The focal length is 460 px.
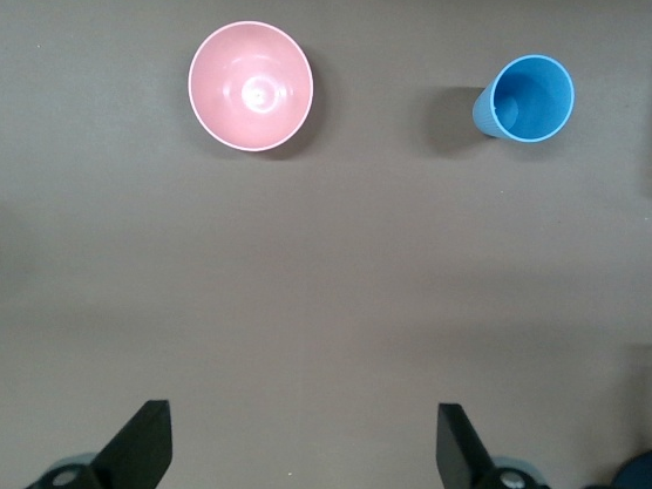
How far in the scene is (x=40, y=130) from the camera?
0.56 metres

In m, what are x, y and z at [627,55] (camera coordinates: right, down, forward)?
(0.358, -0.224, 0.525)

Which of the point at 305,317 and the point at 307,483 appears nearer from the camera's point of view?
the point at 305,317

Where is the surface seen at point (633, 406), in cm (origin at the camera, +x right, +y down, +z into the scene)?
(41.5, 21.8, 59.3)

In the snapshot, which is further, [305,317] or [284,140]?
[305,317]

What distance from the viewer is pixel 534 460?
0.61 m

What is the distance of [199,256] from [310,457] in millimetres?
312

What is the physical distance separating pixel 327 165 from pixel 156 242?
23.5 centimetres

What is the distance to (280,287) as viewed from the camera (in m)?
0.58

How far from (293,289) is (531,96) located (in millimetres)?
360

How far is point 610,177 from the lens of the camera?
21.57 inches

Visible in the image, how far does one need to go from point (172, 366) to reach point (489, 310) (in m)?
0.42

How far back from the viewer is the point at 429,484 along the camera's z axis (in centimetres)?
62.0

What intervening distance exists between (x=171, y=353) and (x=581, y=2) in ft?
2.17

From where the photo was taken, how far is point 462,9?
0.52m

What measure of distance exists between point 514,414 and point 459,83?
43.6 cm

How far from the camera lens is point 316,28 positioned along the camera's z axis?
1.742 feet

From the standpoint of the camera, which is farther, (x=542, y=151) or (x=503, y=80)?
(x=542, y=151)

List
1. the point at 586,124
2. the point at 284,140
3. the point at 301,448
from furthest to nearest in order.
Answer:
the point at 301,448, the point at 586,124, the point at 284,140

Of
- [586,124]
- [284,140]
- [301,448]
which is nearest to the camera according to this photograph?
[284,140]

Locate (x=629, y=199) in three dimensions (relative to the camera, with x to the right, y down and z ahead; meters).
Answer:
(0.378, -0.056, 0.552)

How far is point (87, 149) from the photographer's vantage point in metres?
0.56

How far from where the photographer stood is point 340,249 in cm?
57.1
